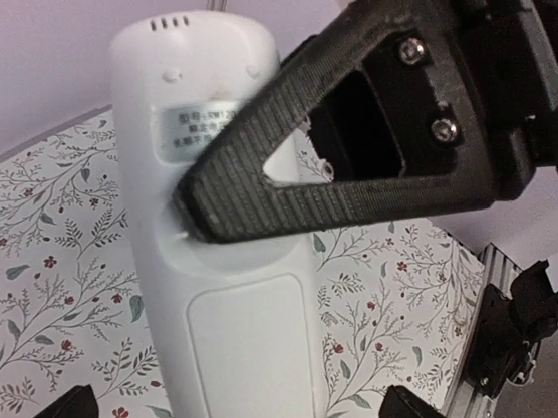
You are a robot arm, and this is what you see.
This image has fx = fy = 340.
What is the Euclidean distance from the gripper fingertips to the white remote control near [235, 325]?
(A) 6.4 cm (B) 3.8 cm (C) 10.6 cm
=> B
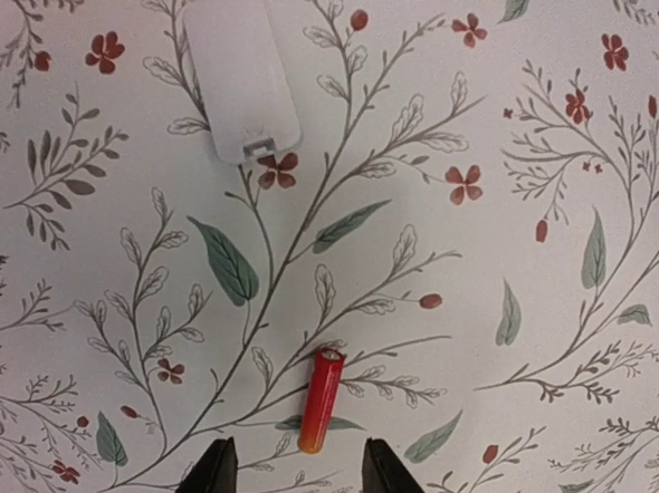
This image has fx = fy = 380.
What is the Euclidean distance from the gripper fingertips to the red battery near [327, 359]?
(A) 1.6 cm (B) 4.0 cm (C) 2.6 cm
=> B
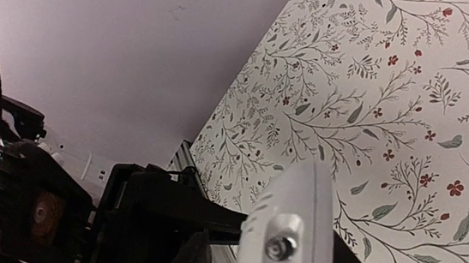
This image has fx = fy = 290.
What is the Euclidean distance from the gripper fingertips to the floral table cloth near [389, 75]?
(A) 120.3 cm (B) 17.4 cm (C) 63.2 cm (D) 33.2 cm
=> D
